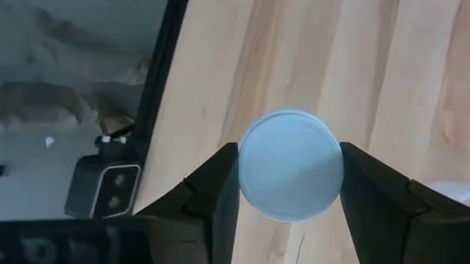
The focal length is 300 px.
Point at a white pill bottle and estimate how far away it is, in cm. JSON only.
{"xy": [290, 165], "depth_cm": 9.8}
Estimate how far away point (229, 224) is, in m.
0.081
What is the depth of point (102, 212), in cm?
22.8
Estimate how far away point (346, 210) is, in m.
0.096
